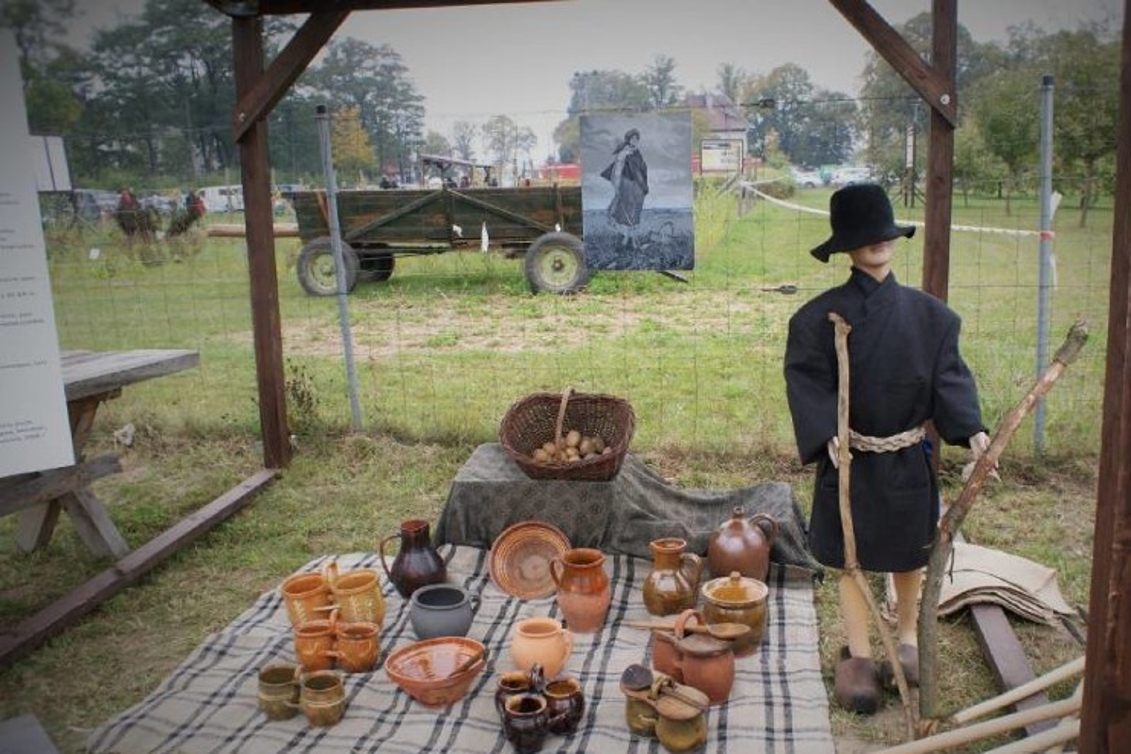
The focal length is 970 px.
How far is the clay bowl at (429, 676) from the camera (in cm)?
351.8
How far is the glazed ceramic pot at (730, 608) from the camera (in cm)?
377.3
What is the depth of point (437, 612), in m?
3.824
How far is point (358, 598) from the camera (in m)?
3.955
